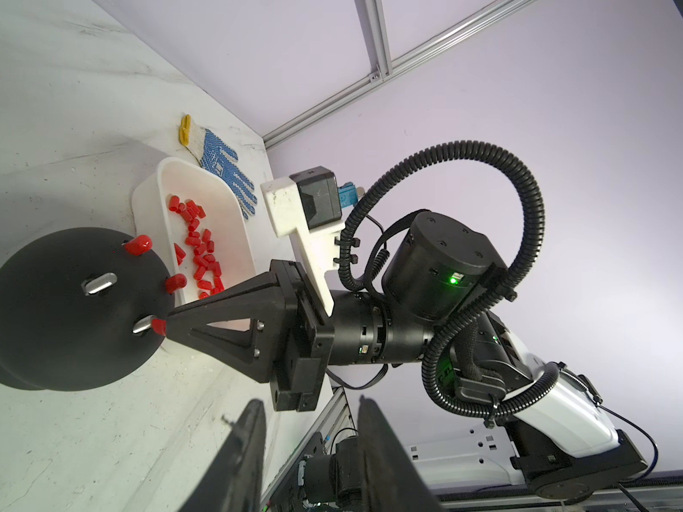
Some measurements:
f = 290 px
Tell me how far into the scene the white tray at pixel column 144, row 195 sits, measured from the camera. 13.0 inches
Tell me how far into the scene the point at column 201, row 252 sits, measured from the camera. 16.8 inches
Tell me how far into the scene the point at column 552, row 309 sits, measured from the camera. 27.5 inches
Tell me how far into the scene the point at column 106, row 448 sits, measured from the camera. 9.7 inches
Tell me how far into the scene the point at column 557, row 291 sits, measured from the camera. 27.4 inches
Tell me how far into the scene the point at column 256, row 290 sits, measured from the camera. 8.2 inches
